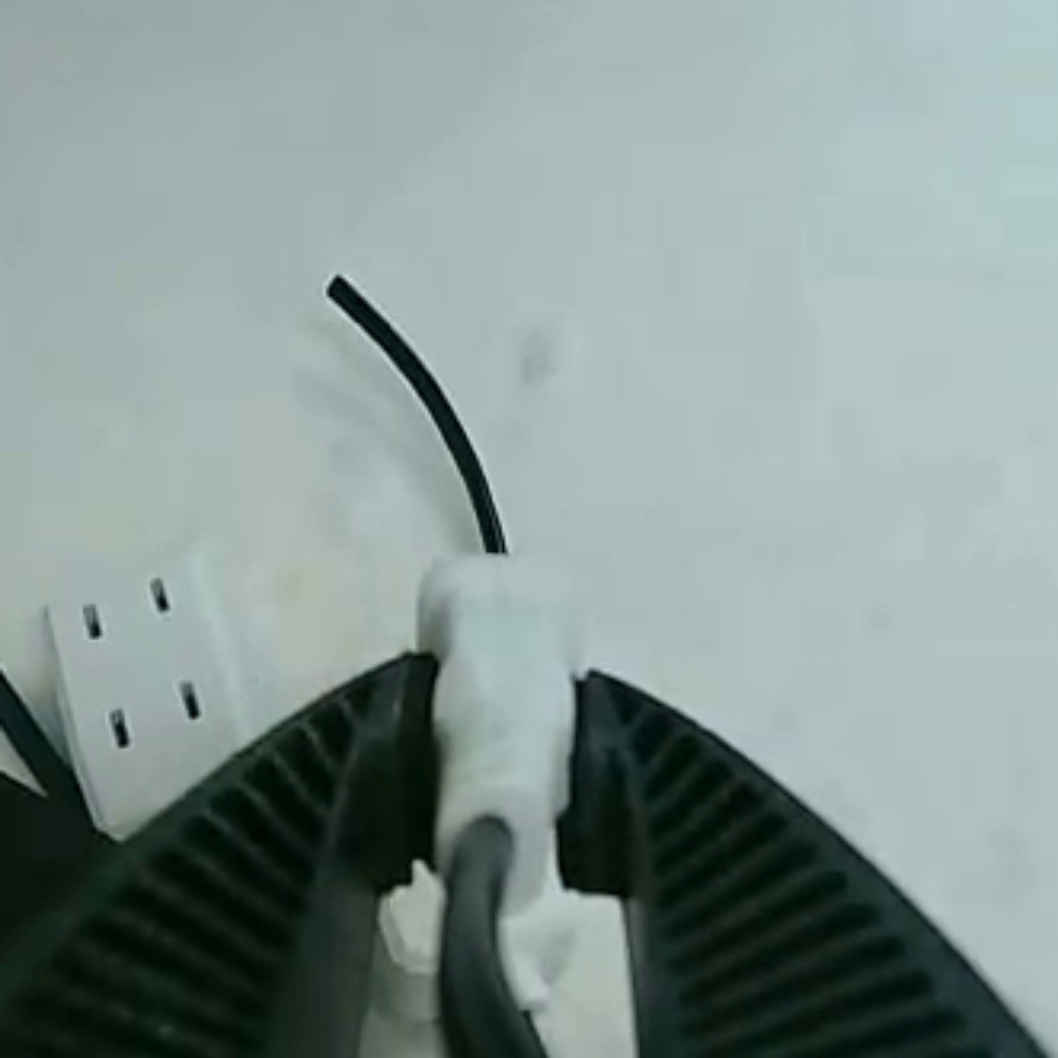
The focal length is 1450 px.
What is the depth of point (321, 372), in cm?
30.3
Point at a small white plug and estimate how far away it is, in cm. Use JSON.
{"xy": [487, 663], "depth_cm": 12.5}
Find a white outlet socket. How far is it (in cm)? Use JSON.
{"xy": [151, 663], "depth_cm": 24.3}
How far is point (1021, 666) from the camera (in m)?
0.24
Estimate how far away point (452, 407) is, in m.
0.29
